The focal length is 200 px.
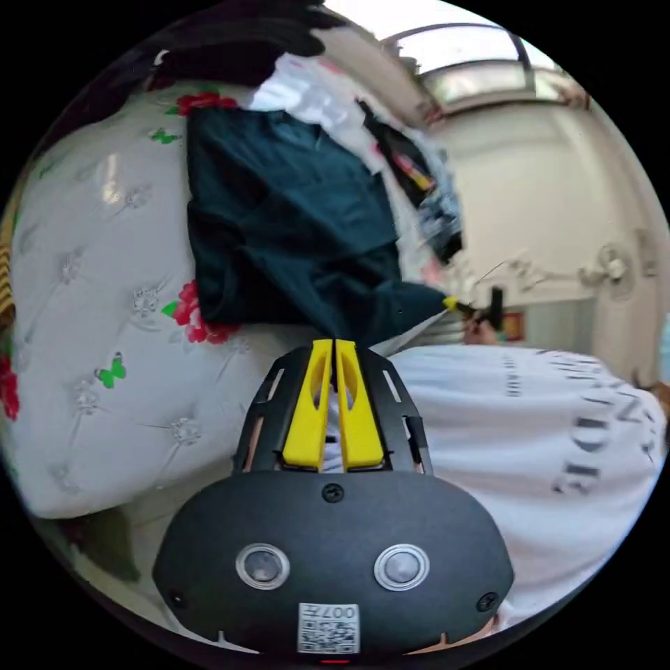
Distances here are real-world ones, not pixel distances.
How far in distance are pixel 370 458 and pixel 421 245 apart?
896 mm

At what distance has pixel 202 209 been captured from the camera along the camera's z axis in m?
0.169

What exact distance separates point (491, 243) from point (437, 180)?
4.274ft

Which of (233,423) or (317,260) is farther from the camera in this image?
(317,260)

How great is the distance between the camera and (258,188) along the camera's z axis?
21.7 cm

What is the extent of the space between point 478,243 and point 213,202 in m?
2.245

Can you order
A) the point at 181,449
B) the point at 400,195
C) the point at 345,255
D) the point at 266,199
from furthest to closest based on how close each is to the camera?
the point at 400,195 → the point at 345,255 → the point at 266,199 → the point at 181,449

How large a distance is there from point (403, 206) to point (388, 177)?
13.1cm

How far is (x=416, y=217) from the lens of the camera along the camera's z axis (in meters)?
0.733

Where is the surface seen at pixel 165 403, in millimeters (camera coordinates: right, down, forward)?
(-186, 67, 159)

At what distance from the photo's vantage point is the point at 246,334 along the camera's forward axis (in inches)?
9.40

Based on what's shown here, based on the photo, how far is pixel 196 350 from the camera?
19.3 cm

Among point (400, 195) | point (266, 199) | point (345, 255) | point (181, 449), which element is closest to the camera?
point (181, 449)

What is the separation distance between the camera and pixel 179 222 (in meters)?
0.170

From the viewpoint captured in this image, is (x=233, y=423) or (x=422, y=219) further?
(x=422, y=219)

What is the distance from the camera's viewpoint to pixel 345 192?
36.8 cm

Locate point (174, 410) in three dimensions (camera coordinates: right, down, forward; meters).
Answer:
(-0.179, 0.076, 0.165)

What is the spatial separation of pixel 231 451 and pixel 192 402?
0.083 m

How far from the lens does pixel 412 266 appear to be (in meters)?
0.647

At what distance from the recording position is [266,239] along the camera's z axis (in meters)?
0.244

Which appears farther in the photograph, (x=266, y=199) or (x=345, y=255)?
(x=345, y=255)

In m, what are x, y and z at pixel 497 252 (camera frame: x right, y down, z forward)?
(1.600, -0.877, 1.448)

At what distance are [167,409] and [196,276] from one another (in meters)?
0.155
